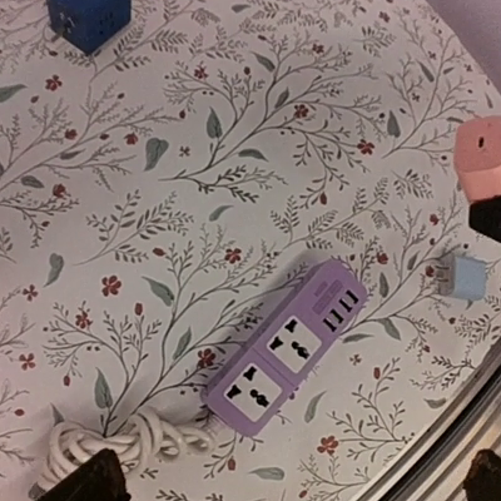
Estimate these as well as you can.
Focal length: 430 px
To get the blue cube seen at column 90, row 0 farther from the gripper, should someone slide it right or left in the camera image?
left

Which way, left or right in the camera view, would the blue cube seen at column 90, row 0 need to slide to close the horizontal gap with the purple power strip?
right

